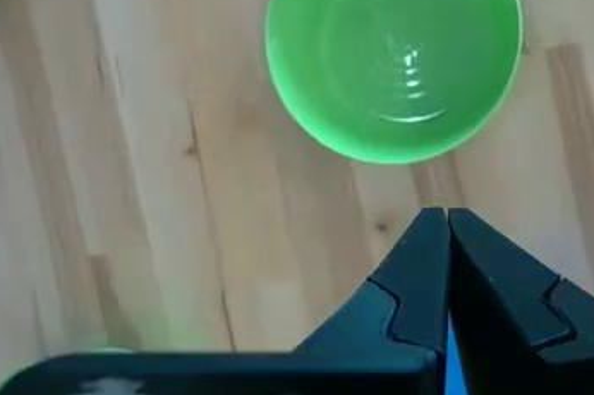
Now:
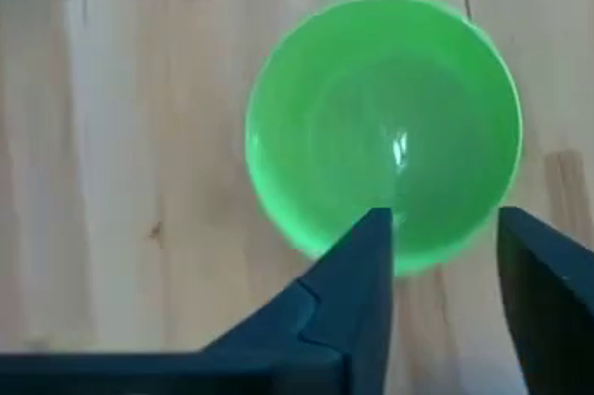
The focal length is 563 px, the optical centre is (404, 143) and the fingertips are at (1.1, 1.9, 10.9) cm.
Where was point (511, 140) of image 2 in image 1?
[512, 37]
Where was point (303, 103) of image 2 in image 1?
[316, 18]
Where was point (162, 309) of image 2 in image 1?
[207, 222]
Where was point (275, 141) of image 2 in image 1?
[295, 55]
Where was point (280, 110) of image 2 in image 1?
[296, 26]
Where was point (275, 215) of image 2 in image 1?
[304, 125]
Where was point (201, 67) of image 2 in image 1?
out of view
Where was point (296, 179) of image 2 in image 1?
[317, 89]
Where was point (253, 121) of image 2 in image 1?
[272, 38]
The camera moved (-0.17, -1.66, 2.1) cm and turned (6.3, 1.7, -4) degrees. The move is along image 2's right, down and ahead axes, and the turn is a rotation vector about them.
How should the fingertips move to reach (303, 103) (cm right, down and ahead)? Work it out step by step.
In image 1: (316, 18)
Lens distortion: small
Without the rotation = (316, 18) rotated by (-6.3, -1.7, 4) degrees = (307, 75)
Parallax in y = 75 − 103 = -28 px
Pixels from centre = 75 − 143 = -68 px
Depth = (focal length × move down − pixels from centre × move ahead) ÷ parallax = (563 × (-1.66) − (-68) × 2.1) ÷ (-28) = (-934.58 − (-142.8)) ÷ (-28) = -791.78 ÷ (-28) = 28.3 cm
Right of the camera = (x − centre x) × depth ÷ focal length = (303 − 404) × 28.3 ÷ 563 = -5.1 cm
Down from the camera = (y − centre y) × depth ÷ focal length = (103 − 143) × 28.3 ÷ 563 = -2.0 cm
Offset = (right, down, depth) − fingertips = (-5.1, -2.0, 28.3) − (1.1, 1.9, 10.9) = (-6.2, -3.9, 17.4) cm
Would closing now pinch that exact spot? no
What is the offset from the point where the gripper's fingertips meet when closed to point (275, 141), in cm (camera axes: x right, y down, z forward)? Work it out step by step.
In image 1: (295, 55)
Lens distortion: small
Without the rotation = (295, 55) rotated by (-6.3, -1.7, 4) degrees = (283, 109)
Parallax in y = 109 − 141 = -32 px
Pixels from centre = 109 − 143 = -34 px
Depth = (focal length × move down − pixels from centre × move ahead) ÷ parallax = (563 × (-1.66) − (-34) × 2.1) ÷ (-32) = (-934.58 − (-71.4)) ÷ (-32) = -863.18 ÷ (-32) = 27.0 cm
Right of the camera = (x − centre x) × depth ÷ focal length = (275 − 404) × 27.0 ÷ 563 = -6.2 cm
Down from the camera = (y − centre y) × depth ÷ focal length = (141 − 143) × 27.0 ÷ 563 = -0.1 cm
Offset = (right, down, depth) − fingertips = (-6.2, -0.1, 27.0) − (1.1, 1.9, 10.9) = (-7.3, -2.0, 16.1) cm
Would closing now pinch that exact spot? no
